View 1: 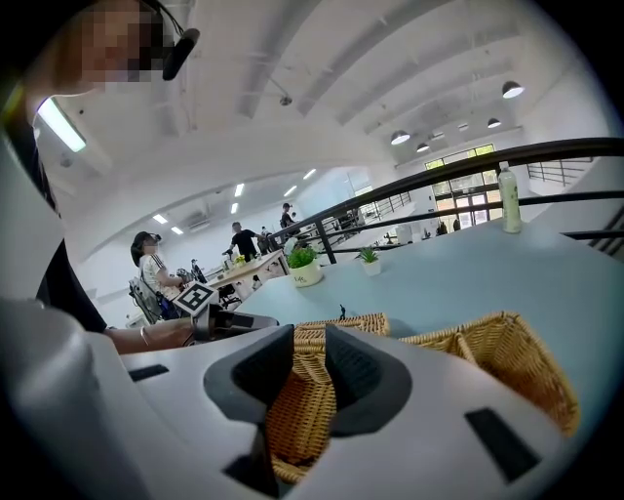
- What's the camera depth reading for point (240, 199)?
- 5.1 meters
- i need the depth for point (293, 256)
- 0.5 meters
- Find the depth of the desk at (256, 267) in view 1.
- 1.6 meters
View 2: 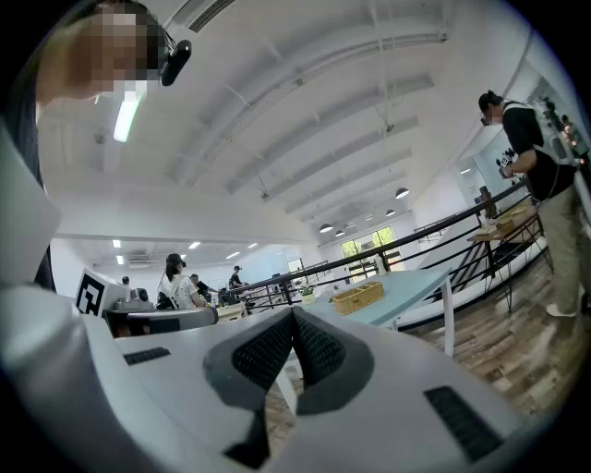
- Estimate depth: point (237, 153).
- 2.6 meters
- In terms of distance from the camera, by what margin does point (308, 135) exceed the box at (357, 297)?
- 1.8 meters
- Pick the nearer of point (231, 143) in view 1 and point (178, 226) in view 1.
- Point (231, 143) in view 1
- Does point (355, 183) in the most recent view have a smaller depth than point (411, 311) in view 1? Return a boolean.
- False
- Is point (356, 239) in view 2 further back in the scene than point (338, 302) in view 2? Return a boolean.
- True
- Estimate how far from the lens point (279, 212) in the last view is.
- 5.4 meters
